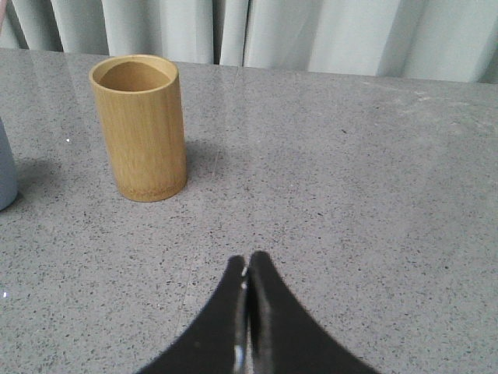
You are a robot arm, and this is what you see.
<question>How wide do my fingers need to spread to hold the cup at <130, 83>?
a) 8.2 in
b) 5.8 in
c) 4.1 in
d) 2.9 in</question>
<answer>d</answer>
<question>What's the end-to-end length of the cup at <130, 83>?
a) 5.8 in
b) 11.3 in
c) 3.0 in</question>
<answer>a</answer>
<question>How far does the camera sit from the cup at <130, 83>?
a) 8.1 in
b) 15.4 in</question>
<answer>b</answer>
